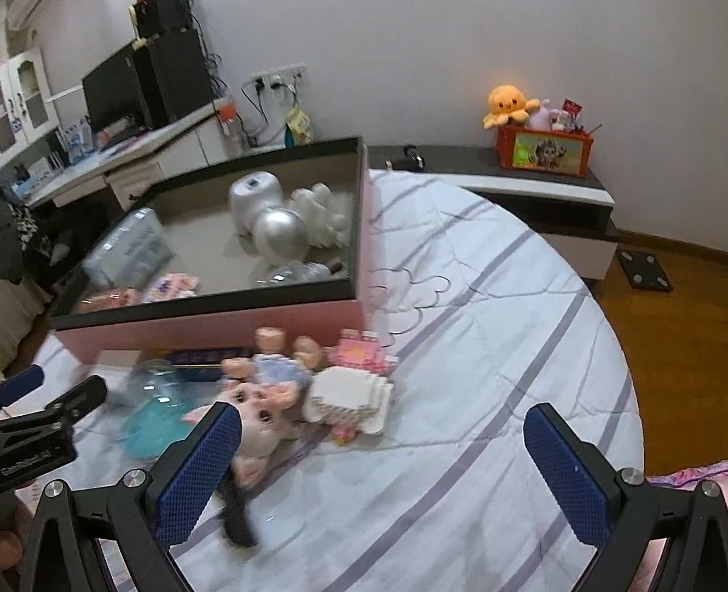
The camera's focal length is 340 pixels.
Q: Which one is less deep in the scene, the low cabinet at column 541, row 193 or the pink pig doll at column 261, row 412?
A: The pink pig doll
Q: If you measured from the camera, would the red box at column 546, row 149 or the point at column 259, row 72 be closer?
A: The red box at column 546, row 149
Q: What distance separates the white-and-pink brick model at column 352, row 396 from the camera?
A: Approximately 16.0 cm
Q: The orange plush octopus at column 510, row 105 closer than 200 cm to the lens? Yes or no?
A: Yes
